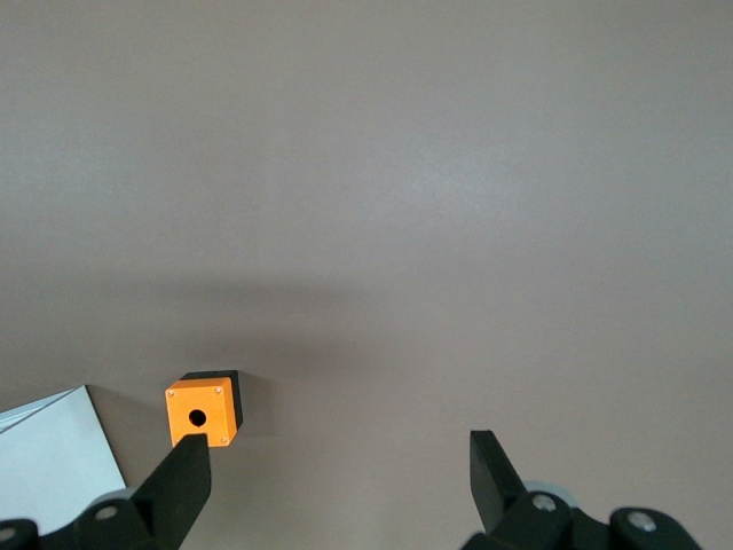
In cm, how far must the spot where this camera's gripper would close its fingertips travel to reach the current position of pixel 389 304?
42.6

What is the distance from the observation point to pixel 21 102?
55.7 centimetres

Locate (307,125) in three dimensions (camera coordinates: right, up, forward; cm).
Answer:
(-7.8, 19.1, 55.9)

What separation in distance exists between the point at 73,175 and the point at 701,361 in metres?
0.868

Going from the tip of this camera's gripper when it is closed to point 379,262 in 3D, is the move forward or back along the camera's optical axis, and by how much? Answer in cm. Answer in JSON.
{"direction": "forward", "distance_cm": 41.7}

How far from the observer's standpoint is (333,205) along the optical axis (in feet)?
1.875

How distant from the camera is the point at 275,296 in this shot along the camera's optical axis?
1.926 ft

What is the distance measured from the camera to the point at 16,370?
60.0cm

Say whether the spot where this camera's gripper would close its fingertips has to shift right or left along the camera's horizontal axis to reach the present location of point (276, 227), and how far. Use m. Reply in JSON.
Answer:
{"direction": "left", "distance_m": 0.109}

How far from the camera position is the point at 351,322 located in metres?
0.591

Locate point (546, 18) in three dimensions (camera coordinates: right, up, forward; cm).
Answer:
(21.9, 31.8, 54.1)

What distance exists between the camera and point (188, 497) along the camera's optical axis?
5.17 inches

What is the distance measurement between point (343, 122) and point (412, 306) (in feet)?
0.830

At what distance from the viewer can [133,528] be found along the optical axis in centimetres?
9.8

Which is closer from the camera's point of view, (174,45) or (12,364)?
(174,45)

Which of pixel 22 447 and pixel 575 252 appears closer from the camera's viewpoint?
pixel 22 447

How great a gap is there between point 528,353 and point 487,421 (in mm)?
109

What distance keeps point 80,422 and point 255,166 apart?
15.87 inches

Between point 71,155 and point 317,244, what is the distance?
1.104 ft

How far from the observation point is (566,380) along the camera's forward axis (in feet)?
1.966

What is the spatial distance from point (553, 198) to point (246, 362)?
1.505ft

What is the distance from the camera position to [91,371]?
0.601 metres

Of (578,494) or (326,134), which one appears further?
(578,494)

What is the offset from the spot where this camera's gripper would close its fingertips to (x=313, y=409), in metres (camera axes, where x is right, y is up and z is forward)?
(-0.066, -0.122, 0.443)

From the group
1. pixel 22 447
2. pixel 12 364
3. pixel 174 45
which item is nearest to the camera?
pixel 22 447

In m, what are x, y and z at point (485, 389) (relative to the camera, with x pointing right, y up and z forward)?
(0.157, -0.152, 0.601)

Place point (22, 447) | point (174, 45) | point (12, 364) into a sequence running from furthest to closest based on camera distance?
1. point (12, 364)
2. point (174, 45)
3. point (22, 447)
